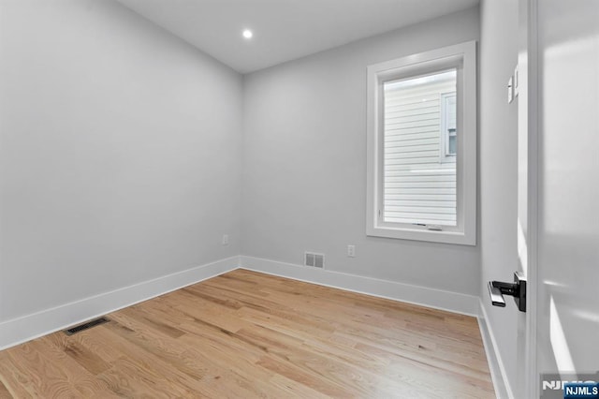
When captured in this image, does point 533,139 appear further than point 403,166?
No

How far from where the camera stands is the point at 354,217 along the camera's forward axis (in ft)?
9.51

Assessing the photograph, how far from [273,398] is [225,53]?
341 centimetres

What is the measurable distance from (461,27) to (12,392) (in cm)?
403

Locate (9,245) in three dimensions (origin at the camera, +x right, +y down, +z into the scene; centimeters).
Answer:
(-198, 32, 181)

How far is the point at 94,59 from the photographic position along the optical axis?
222 cm

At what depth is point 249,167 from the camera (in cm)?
368

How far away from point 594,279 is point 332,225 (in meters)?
2.70

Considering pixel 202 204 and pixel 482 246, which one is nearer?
pixel 482 246

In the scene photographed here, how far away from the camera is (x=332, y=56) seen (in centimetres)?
303

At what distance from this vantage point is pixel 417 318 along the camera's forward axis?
2.23 meters

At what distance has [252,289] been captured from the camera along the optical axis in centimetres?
286

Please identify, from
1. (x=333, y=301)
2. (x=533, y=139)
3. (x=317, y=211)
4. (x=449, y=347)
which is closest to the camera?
(x=533, y=139)

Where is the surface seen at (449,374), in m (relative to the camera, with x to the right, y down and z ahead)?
(0.88, 1.02, 1.55)

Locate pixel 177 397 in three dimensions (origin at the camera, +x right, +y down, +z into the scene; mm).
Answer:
(-627, 1017, 1358)

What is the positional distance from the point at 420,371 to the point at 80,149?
293 cm

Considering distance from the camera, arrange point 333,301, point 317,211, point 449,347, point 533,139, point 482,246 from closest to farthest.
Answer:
point 533,139
point 449,347
point 482,246
point 333,301
point 317,211

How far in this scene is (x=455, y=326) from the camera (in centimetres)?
211

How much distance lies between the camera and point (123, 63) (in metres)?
2.41

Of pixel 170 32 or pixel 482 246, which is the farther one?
pixel 170 32

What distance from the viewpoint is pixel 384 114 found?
9.29 feet

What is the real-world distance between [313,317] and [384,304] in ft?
2.43

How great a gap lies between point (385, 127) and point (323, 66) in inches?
41.0
